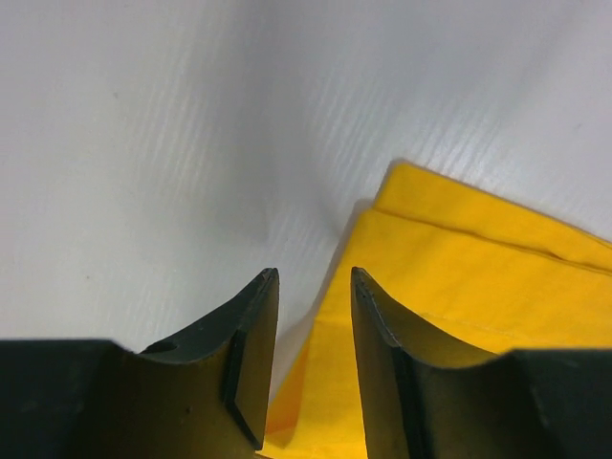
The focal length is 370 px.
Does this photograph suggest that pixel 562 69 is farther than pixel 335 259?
No

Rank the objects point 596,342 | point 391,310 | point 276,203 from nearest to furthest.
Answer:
point 391,310 < point 276,203 < point 596,342

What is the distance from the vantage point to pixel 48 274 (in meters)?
0.172

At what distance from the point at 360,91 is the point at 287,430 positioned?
188 millimetres

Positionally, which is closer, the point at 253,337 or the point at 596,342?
the point at 253,337

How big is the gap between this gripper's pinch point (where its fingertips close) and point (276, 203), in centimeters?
3.4

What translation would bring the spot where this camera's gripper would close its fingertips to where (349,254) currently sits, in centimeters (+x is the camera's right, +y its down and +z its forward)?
(1.6, -0.8, 1.5)

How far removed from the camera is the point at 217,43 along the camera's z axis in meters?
0.128

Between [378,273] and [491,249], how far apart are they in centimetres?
5.0

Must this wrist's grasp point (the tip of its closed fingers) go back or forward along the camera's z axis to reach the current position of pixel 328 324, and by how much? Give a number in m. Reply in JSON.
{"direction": "forward", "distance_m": 0.034}

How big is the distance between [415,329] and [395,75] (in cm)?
9.0

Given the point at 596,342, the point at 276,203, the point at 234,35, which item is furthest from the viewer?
the point at 596,342

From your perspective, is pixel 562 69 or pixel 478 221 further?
pixel 478 221

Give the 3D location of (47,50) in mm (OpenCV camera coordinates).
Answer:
(-92, -63, 129)

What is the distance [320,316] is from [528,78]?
13.0 centimetres

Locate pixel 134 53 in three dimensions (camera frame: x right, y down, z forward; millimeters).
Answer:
(-62, -62, 129)

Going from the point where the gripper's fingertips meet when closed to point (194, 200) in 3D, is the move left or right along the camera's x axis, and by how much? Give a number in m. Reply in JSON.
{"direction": "left", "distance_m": 0.049}

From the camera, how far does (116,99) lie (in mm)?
136

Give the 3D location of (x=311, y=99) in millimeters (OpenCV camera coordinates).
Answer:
(0, -47, 136)

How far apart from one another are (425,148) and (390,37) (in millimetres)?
42

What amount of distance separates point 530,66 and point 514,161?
34 millimetres

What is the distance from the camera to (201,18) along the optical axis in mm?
124

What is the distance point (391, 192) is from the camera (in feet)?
0.495

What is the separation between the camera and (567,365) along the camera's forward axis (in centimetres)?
3.2

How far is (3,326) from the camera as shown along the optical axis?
18.7 centimetres

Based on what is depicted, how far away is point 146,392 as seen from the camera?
0.139ft

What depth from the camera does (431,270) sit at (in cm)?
16.7
